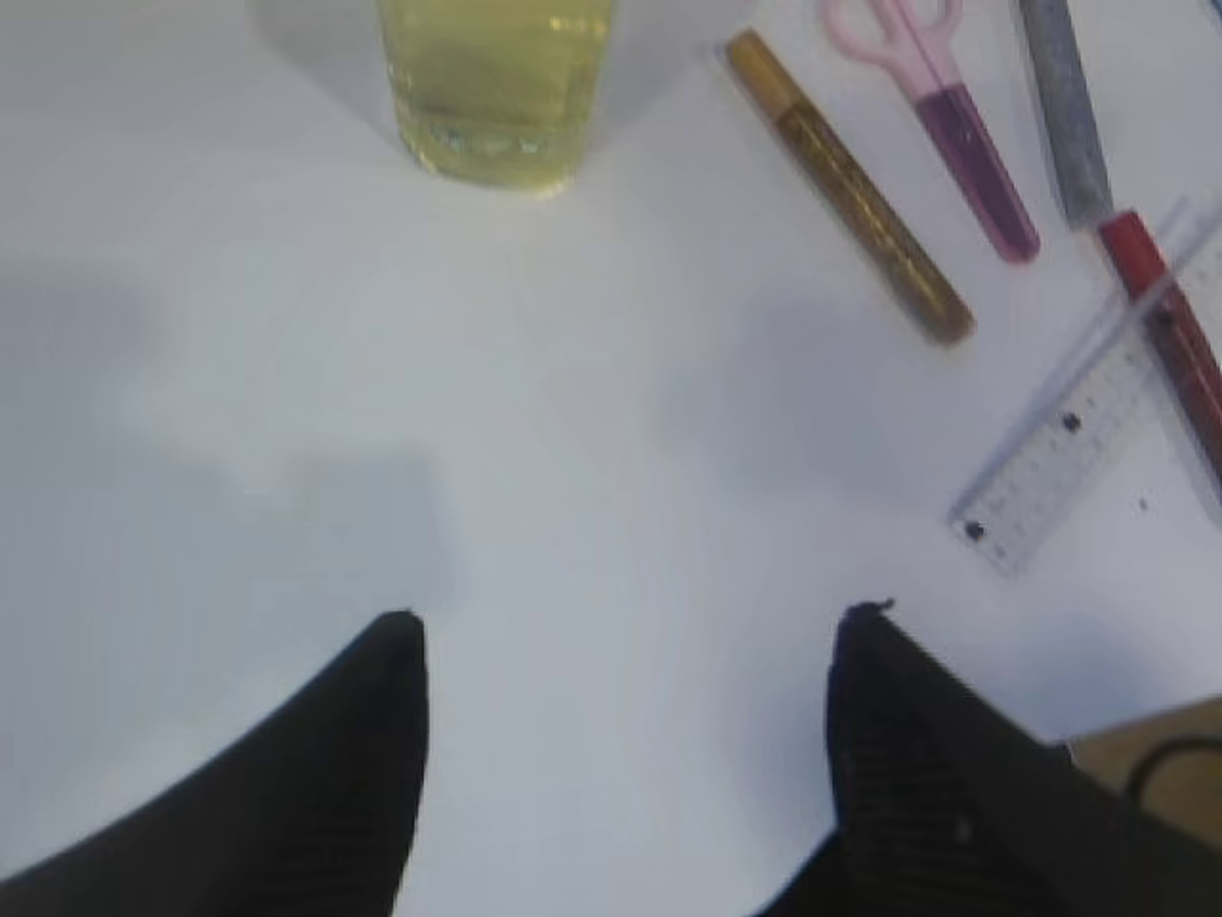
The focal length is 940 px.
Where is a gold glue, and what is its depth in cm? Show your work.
Location: (846, 184)
Endpoints: (734, 41), (960, 339)
Apparent size = √((960 − 734)² + (339 − 41)²) = 374 px
Physical size ≈ 12.6 cm
Distance from the camera = focal length × physical size ÷ apparent size = 940 × 12.6 ÷ 374 = 31.7 cm
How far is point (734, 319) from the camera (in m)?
0.311
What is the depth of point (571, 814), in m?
0.278
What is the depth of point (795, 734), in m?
0.292
